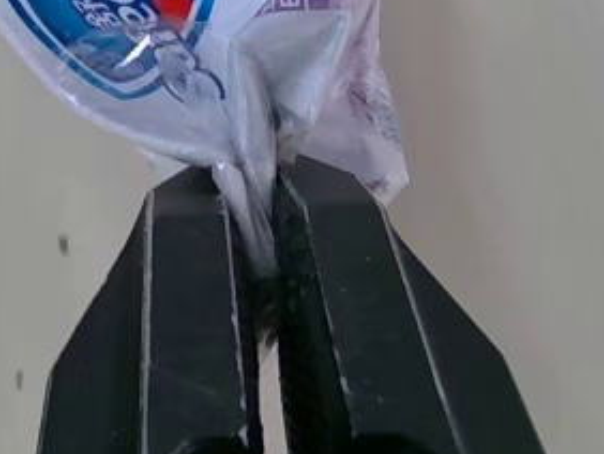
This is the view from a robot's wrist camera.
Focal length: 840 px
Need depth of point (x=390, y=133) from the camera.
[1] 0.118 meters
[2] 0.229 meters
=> 1
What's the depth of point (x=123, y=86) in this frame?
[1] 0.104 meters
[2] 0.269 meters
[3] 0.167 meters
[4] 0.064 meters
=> 1
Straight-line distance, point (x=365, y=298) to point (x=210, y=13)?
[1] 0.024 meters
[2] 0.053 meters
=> 2
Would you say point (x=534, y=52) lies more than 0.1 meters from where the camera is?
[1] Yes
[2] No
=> 1
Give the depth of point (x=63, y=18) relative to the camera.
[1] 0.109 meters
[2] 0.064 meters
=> 1
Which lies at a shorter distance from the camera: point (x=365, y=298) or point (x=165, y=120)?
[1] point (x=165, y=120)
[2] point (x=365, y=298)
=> 2
